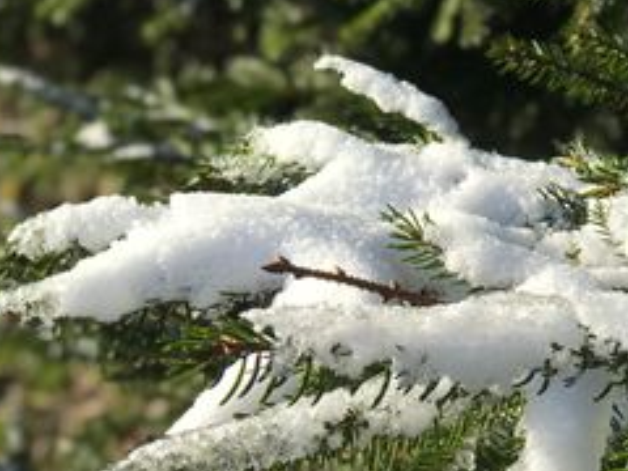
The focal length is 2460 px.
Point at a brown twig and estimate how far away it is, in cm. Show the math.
Position in the image: (354, 281)
Opposite edges: (262, 265), (440, 302)
Span in the image = √((440 - 262)² + (302 - 265)²) = 182 px
Real span ≈ 6.2 cm
Depth = focal length · real span / span in the image = 2460 · 6.2 / 182 = 83.8 cm
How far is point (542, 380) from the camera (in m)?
0.85
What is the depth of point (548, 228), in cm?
90.2
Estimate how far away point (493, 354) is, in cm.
81.4
